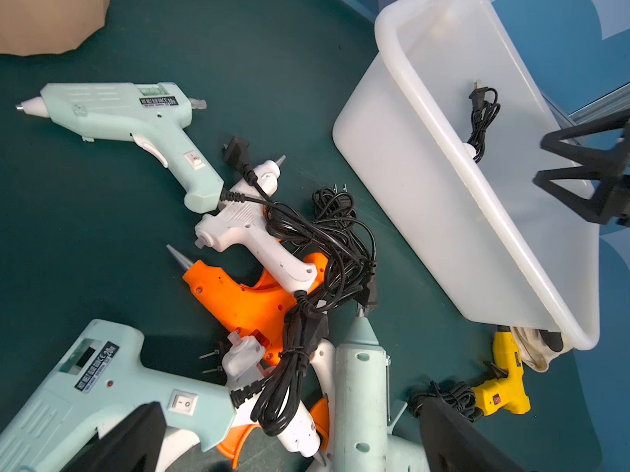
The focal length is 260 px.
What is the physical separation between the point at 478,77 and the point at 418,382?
42.0 centimetres

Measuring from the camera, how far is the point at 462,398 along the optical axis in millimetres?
331

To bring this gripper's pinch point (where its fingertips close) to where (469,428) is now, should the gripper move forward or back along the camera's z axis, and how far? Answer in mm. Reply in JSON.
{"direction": "back", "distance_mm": 20}

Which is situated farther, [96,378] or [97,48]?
[97,48]

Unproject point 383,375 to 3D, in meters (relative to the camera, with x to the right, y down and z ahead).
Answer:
(0.054, 0.106, 0.211)

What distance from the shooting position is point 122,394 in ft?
0.454

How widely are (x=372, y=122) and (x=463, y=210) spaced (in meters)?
0.123

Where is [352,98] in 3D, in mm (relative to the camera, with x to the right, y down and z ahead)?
(37, -132, 289)

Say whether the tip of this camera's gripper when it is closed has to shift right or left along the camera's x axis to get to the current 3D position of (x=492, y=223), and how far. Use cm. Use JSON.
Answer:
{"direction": "right", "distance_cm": 16.8}

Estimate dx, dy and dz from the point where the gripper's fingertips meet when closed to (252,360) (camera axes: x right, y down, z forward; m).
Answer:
(-0.037, 0.027, 0.089)

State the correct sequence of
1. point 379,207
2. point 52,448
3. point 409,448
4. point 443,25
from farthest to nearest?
point 443,25 → point 379,207 → point 409,448 → point 52,448

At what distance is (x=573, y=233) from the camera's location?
1.358 feet

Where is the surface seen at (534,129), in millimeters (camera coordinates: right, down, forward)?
(329, -149, 442)

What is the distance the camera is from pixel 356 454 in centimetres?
18.6

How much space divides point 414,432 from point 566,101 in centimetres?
70.2

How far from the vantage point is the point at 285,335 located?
0.193 m

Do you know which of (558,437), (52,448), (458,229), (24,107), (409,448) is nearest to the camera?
(52,448)

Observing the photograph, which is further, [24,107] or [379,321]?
[379,321]

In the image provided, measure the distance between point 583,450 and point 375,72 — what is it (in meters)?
0.704

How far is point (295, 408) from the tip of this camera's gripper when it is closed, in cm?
7.9

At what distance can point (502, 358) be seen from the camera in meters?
0.392

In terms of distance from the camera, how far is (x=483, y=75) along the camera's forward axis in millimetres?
431

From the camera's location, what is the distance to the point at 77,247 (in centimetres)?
17.1

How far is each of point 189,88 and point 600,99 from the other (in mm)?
792

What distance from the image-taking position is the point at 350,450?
0.616 feet

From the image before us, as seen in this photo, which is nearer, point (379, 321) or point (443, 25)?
point (379, 321)

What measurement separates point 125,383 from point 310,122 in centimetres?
29.4
